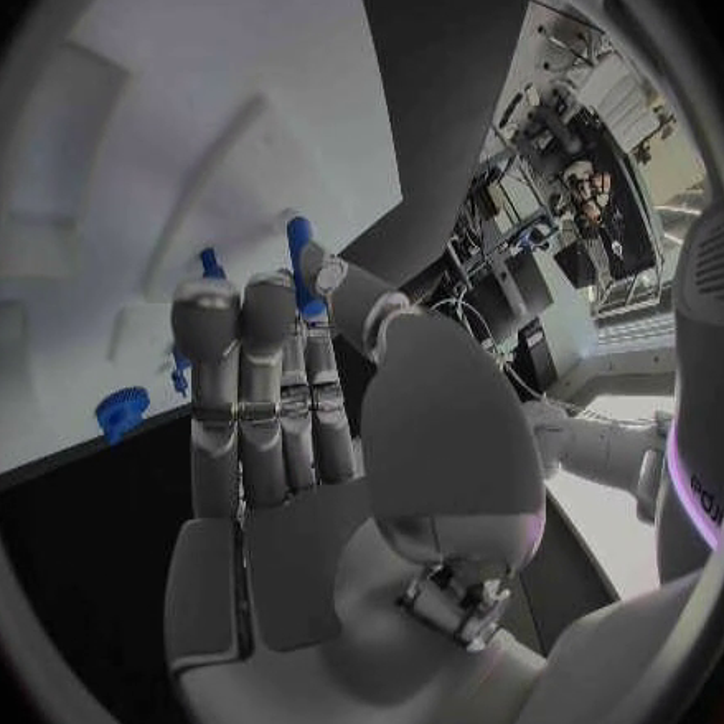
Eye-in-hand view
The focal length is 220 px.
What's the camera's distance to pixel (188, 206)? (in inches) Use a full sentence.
The camera is separated from pixel (188, 206) by 2.8in.
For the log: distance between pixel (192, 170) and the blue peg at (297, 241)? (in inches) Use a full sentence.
Taking depth into account, pixel (192, 170) and the blue peg at (297, 241) are 2.6in apart.
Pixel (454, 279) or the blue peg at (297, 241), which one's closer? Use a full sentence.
Between the blue peg at (297, 241) and pixel (454, 279), the lens is nearest to the blue peg at (297, 241).
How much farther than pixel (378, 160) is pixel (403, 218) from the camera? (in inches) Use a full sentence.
The front-to-back separation from pixel (378, 160) back to pixel (403, 218) is 4.5in.
